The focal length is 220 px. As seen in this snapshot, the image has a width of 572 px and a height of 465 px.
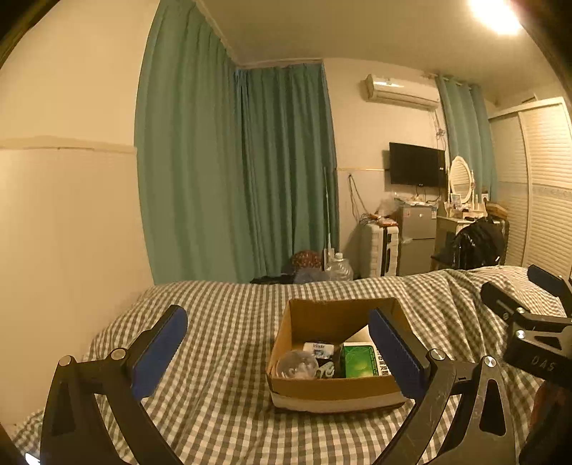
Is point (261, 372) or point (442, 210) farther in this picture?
point (442, 210)

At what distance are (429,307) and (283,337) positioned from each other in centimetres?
38.8

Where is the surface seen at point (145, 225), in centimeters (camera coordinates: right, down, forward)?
(-48.5, -7.6, 70.1)

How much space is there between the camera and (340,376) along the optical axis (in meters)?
0.28

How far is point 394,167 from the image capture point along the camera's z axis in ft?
6.35

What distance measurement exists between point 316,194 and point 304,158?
414 millimetres

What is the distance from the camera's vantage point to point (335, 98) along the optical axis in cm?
193.2

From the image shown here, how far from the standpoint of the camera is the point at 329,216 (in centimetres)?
227.9

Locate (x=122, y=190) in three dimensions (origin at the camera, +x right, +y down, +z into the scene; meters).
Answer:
(-0.490, -0.172, 0.549)

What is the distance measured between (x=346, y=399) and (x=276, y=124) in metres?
2.42

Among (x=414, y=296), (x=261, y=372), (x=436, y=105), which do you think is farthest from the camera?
(x=436, y=105)

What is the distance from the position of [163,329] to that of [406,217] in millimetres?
2039

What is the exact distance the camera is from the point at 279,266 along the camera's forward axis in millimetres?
2459

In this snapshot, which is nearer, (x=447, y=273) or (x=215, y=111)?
(x=447, y=273)

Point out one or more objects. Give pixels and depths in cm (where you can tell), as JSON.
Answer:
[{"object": "clear round container", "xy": [296, 364]}, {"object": "bed", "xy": [222, 357], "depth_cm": 39.2}, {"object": "cardboard box", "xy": [332, 387], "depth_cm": 23.2}]

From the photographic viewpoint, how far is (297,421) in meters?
0.25

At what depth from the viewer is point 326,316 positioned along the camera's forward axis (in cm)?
41.1

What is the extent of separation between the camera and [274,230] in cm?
236.2
